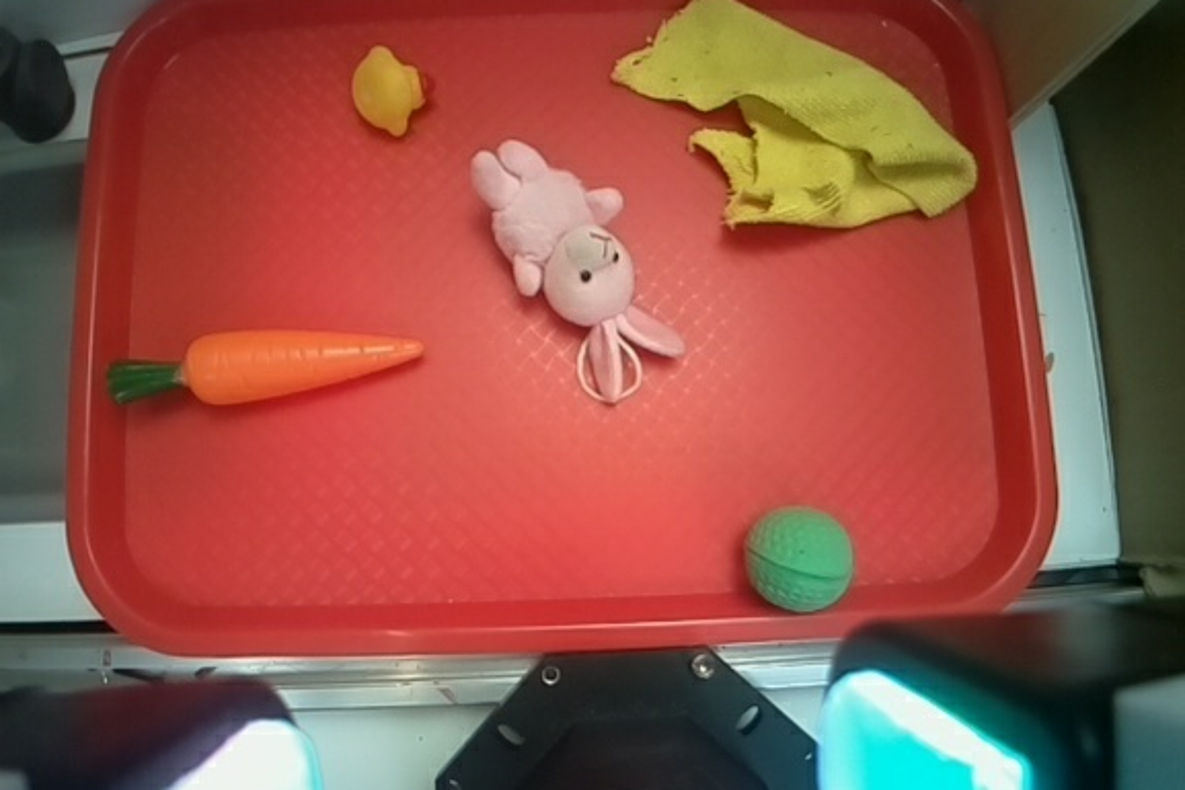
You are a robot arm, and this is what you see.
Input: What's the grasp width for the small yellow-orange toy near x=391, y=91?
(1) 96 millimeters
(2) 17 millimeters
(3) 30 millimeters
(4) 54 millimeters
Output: (3)
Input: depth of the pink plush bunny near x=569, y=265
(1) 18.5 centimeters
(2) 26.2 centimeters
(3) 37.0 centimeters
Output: (2)
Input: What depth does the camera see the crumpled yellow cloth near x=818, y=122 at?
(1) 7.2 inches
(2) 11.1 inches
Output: (2)
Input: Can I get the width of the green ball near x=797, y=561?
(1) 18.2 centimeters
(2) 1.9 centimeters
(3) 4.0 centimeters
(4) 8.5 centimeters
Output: (3)
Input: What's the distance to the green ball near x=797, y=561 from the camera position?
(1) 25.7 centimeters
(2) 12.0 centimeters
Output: (1)
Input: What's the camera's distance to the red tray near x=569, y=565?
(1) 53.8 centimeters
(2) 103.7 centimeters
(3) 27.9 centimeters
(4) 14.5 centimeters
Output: (3)
